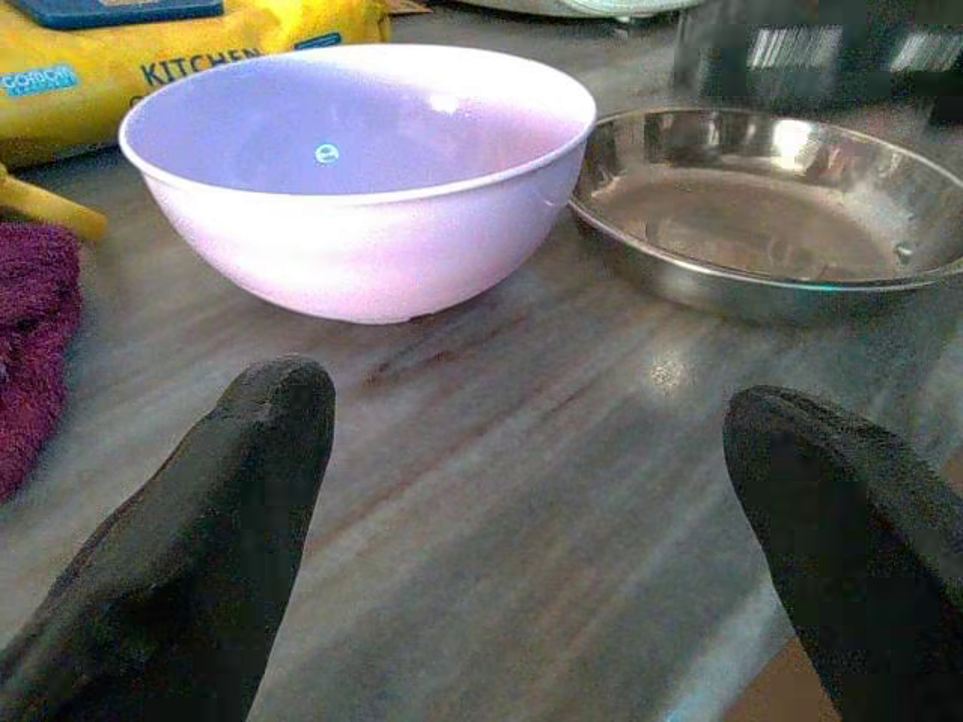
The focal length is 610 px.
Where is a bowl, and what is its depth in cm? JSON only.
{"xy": [369, 143], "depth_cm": 24.0}
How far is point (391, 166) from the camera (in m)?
0.241
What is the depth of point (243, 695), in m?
0.068
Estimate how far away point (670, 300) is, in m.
0.213
